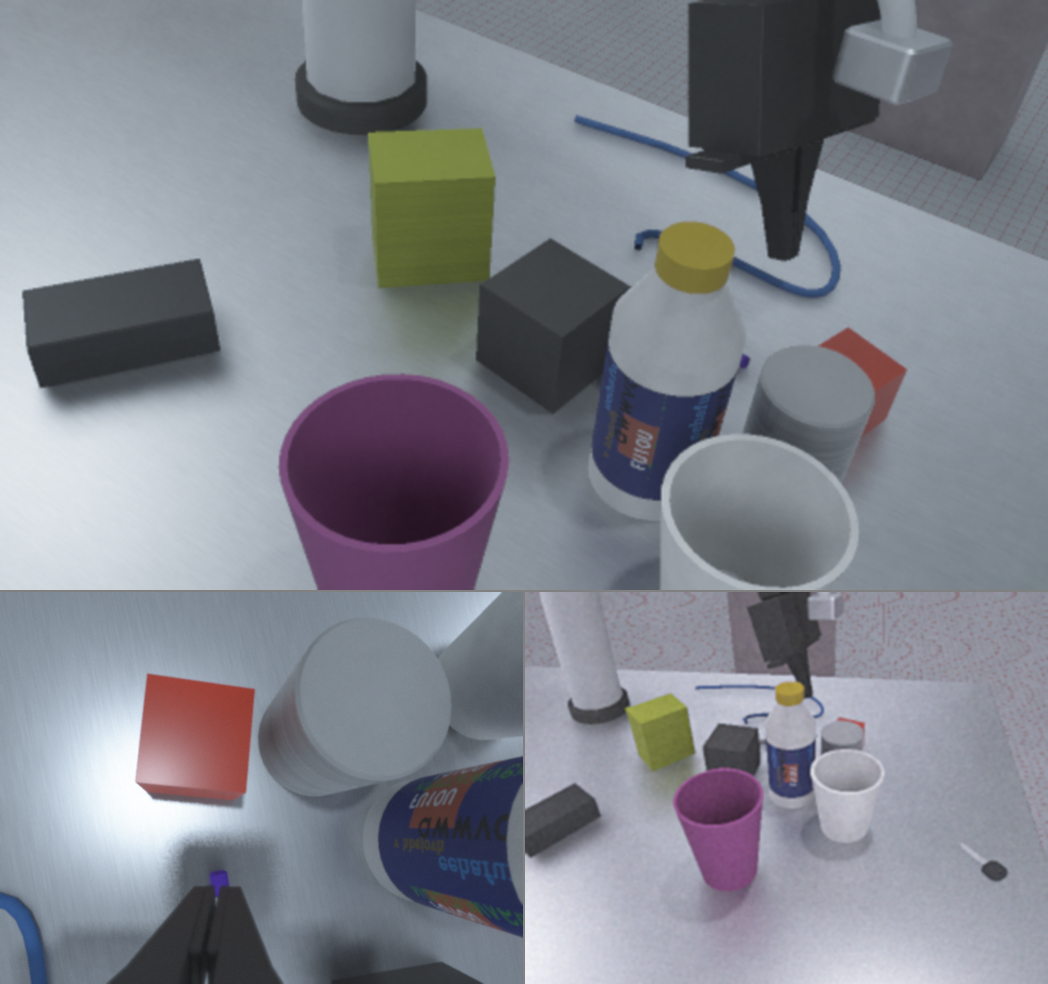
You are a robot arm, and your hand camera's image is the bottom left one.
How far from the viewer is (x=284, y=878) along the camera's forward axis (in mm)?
175

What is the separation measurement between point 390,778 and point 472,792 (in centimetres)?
2.5

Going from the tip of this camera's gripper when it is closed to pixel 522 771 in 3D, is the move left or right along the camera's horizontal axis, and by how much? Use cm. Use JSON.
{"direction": "right", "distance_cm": 8.0}

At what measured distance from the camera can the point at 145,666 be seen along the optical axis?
17.3 cm

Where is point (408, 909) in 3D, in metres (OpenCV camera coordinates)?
(0.067, 0.055, 0.184)

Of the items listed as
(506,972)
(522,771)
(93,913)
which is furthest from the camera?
(506,972)

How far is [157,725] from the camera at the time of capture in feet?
0.442

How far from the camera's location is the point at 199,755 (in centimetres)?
13.6

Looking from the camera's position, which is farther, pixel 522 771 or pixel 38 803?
pixel 38 803

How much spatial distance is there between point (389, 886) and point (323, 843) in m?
0.033

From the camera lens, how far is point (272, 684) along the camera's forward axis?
0.599ft

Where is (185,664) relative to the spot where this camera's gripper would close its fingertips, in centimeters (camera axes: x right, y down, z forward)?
(-2.3, -8.2, 8.0)

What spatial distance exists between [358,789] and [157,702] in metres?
0.098

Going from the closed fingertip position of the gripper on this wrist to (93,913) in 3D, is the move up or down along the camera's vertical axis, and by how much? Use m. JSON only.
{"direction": "down", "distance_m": 0.022}

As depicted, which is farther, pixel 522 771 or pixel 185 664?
pixel 185 664

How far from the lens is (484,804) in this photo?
112 mm

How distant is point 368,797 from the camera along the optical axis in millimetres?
186

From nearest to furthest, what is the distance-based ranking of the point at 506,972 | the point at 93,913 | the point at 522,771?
the point at 522,771 → the point at 93,913 → the point at 506,972

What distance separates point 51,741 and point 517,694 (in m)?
0.179

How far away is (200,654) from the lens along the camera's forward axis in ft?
0.583

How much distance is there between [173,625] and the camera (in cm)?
17.7

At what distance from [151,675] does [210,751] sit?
0.032 m

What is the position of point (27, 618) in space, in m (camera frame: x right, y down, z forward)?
(-0.096, -0.069, 0.166)

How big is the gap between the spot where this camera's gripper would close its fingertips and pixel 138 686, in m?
0.111

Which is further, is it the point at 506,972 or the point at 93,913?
the point at 506,972

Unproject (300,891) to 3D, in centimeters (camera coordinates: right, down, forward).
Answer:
(1.7, 4.5, 17.6)

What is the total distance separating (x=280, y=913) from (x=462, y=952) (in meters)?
0.089
